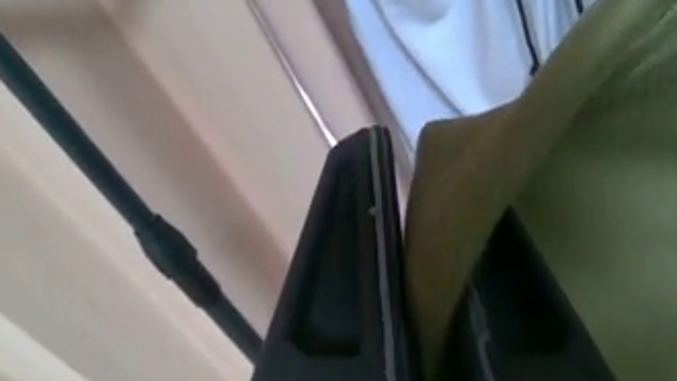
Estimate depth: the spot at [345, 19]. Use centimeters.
65.4 centimeters
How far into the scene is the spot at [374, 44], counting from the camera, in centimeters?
65.7 centimeters
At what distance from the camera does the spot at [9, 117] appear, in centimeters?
64.3 centimeters
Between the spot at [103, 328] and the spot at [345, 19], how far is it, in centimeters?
47.0 centimeters
